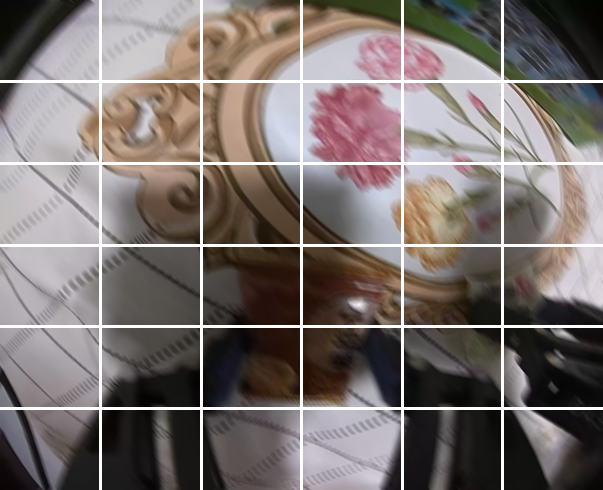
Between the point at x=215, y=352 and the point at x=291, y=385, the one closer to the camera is the point at x=215, y=352.
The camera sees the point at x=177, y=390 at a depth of 2.4 in.
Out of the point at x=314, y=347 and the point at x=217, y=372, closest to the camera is the point at x=217, y=372.
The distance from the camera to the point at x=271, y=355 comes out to 4.1 in.
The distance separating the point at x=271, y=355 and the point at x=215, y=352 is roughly 1.2 in.
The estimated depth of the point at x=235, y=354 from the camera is 3.5 in.
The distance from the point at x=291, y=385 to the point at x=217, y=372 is 2.0 in.
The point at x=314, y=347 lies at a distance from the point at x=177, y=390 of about 2.5 in.
